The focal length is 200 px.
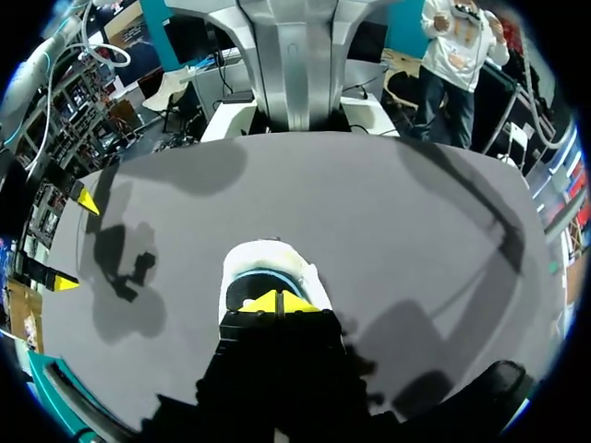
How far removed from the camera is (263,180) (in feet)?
0.971

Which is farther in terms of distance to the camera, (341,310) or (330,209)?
(330,209)

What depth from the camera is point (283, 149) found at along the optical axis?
0.326 m

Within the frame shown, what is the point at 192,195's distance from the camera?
0.969 ft

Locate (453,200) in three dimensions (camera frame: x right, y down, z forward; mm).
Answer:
(291, -35, 252)

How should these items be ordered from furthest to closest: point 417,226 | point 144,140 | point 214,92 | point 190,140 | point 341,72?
point 144,140
point 190,140
point 214,92
point 341,72
point 417,226

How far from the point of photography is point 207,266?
236 millimetres

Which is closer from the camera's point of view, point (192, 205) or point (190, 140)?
point (192, 205)

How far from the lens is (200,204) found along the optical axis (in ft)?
0.935

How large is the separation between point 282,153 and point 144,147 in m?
2.242

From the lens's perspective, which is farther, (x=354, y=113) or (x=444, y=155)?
(x=354, y=113)

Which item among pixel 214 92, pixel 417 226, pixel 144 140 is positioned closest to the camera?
pixel 417 226

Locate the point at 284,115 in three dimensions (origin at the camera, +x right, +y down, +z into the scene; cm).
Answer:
(-1.4, -37.7, 63.1)

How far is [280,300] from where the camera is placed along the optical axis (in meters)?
0.101

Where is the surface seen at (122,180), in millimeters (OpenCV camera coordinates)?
(-412, -100, 346)

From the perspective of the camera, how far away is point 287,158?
1.032 feet

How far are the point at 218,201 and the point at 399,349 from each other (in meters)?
0.322

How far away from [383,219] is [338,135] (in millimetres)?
185

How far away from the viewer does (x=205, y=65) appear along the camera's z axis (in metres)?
0.819

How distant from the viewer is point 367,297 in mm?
203

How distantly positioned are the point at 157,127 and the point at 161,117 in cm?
26.0

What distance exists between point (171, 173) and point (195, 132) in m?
1.314

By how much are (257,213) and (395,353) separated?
259 mm
